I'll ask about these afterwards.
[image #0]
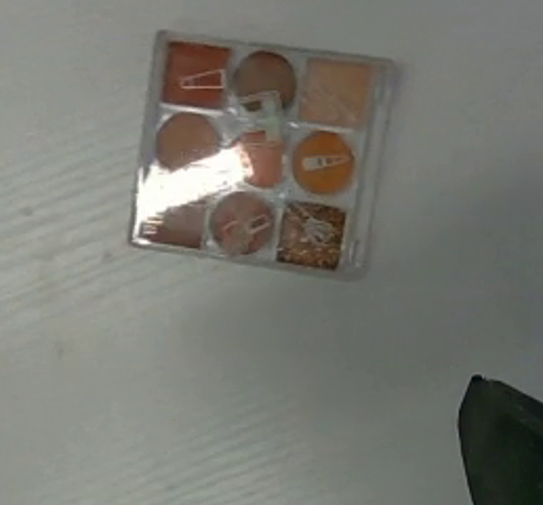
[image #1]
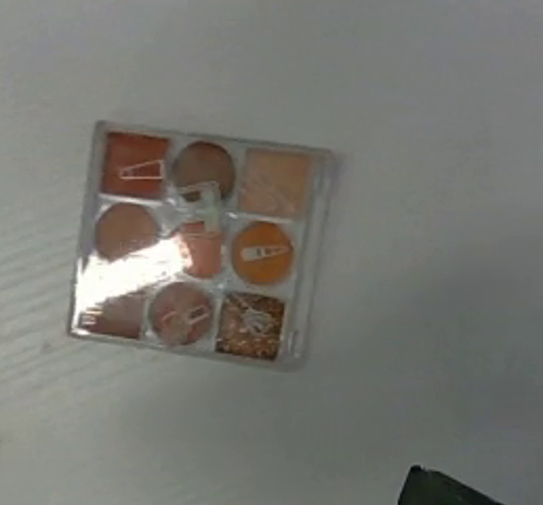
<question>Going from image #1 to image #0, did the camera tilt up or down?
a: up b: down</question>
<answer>b: down</answer>
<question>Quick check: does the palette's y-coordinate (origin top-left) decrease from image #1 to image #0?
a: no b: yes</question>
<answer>b: yes</answer>
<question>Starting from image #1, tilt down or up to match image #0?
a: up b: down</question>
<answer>b: down</answer>
